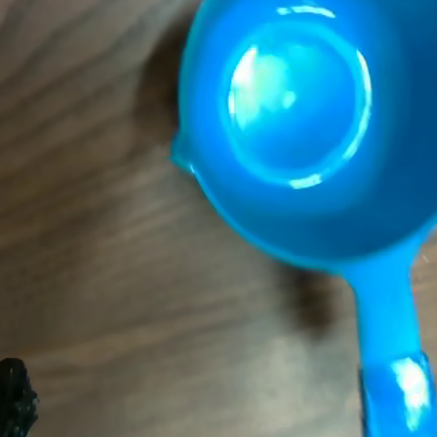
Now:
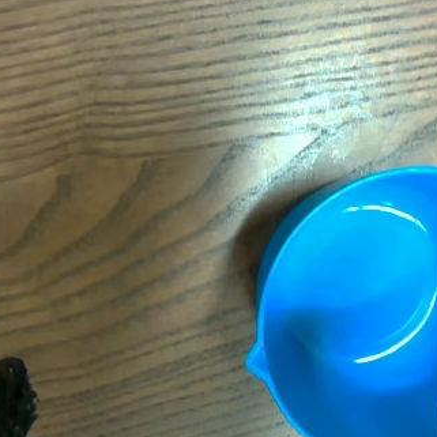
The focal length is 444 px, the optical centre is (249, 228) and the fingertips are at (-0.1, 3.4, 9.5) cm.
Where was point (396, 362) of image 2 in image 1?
[341, 179]
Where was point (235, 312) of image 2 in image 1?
[159, 146]
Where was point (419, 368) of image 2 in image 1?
[364, 180]
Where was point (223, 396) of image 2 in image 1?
[159, 240]
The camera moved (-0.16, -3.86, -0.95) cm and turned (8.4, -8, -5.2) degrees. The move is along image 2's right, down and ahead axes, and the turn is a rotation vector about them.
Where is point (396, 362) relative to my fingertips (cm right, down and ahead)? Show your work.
In image 1: (341, 179)
Lens distortion: small
With the camera's turn undone = (341, 179) rotated by (-8.4, 8, 5.2) degrees = (409, 255)
Shift in y = 255 − 362 = -107 px
Pixels from centre = 255 − 228 = 27 px
Depth = (focal length × move down − pixels from centre × move ahead) ÷ shift = (444 × (-3.86) − 27 × (-0.95)) ÷ (-107) = (-1713.84 − (-25.65)) ÷ (-107) = -1688.19 ÷ (-107) = 15.8 cm
Right of the camera = (x − centre x) × depth ÷ focal length = (396 − 249) × 15.8 ÷ 444 = 5.2 cm
Down from the camera = (y − centre y) × depth ÷ focal length = (362 − 228) × 15.8 ÷ 444 = 4.8 cm
From the fingertips = (right, down, depth) − fingertips = (5.2, 4.8, 15.8) − (-0.1, 3.4, 9.5) = (5.3, 1.4, 6.3) cm
Between the fingers? no
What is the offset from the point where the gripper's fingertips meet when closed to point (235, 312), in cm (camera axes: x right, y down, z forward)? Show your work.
In image 1: (159, 146)
Lens distortion: small
With the camera's turn undone = (159, 146) rotated by (-8.4, 8, 5.2) degrees = (228, 208)
Shift in y = 208 − 312 = -104 px
Pixels from centre = 208 − 228 = -20 px
Depth = (focal length × move down − pixels from centre × move ahead) ÷ shift = (444 × (-3.86) − (-20) × (-0.95)) ÷ (-104) = (-1713.84 − 19) ÷ (-104) = -1732.84 ÷ (-104) = 16.7 cm
Right of the camera = (x − centre x) × depth ÷ focal length = (235 − 249) × 16.7 ÷ 444 = -0.5 cm
Down from the camera = (y − centre y) × depth ÷ focal length = (312 − 228) × 16.7 ÷ 444 = 3.2 cm
From the fingertips = (right, down, depth) − fingertips = (-0.5, 3.2, 16.7) − (-0.1, 3.4, 9.5) = (-0.4, -0.2, 7.2) cm
Between the fingers? no
